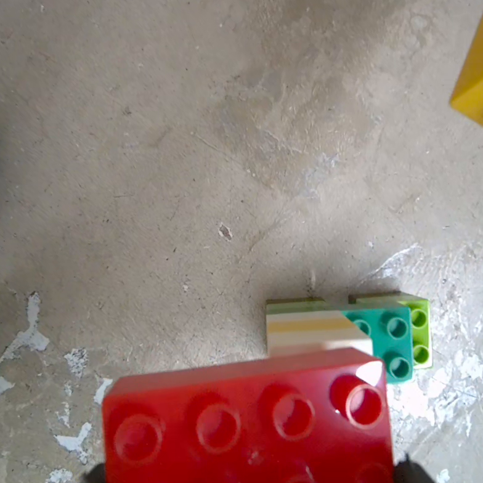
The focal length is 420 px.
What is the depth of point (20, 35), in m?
0.24
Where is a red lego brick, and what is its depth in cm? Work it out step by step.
Position in the image: (243, 448)
Endpoints: (106, 469), (390, 432)
Apparent span = √((390 − 106)² + (469 − 432)²) = 286 px
Physical span ≈ 6.1 cm
Depth = focal length × physical span / apparent span = 420 × 6.1 / 286 = 9.0 cm
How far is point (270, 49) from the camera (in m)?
0.24
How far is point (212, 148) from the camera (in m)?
0.24
